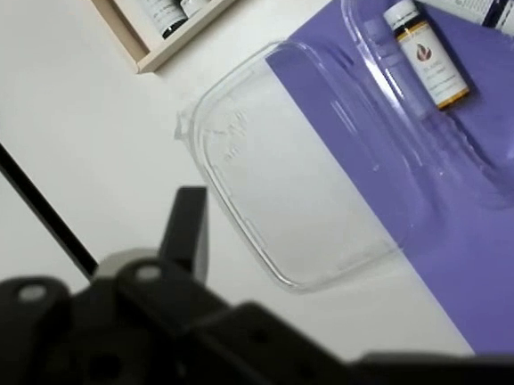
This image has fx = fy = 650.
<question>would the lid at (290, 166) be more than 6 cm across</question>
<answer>yes</answer>
